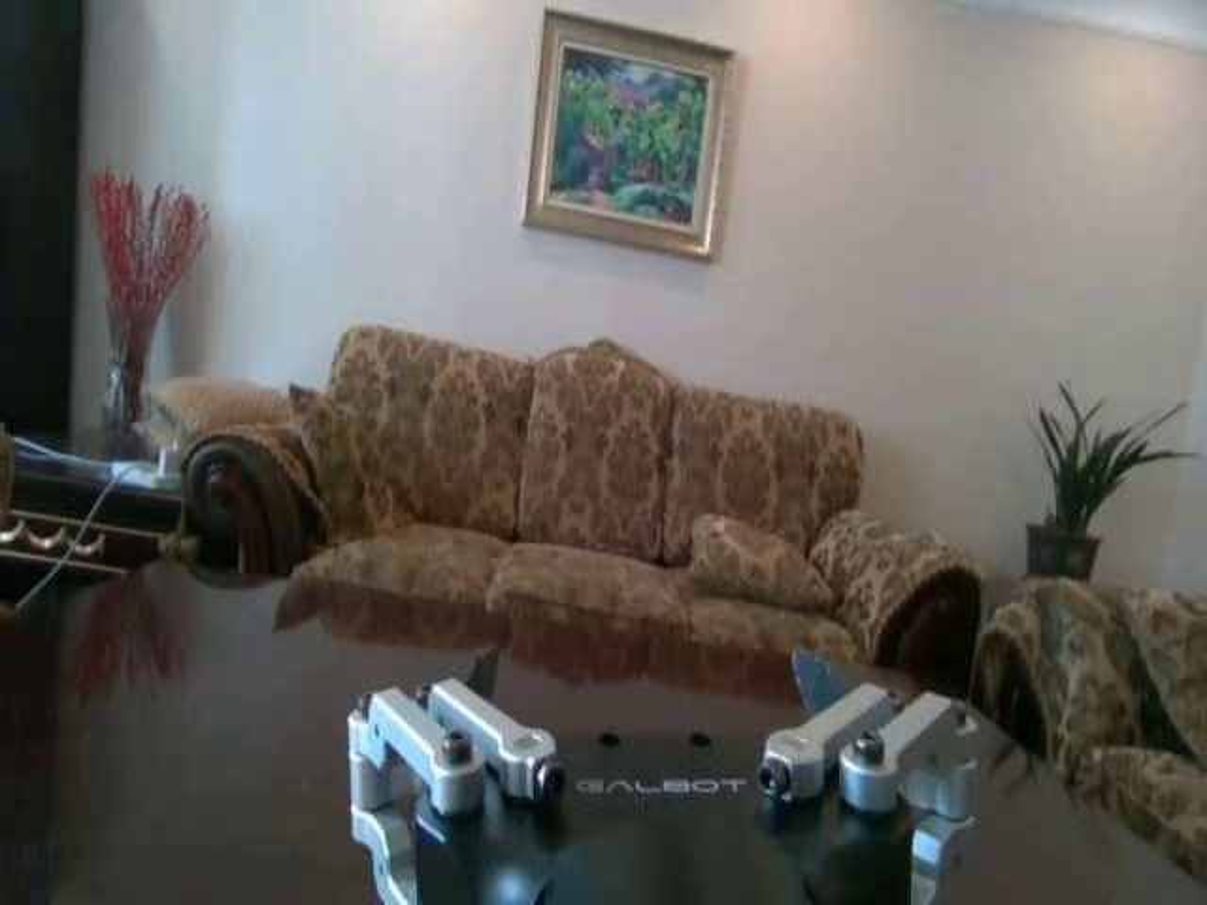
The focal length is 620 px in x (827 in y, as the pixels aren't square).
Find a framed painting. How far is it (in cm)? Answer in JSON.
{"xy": [630, 102], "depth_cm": 255.6}
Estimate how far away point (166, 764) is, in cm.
68.3
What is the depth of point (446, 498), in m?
2.255
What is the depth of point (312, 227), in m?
2.555
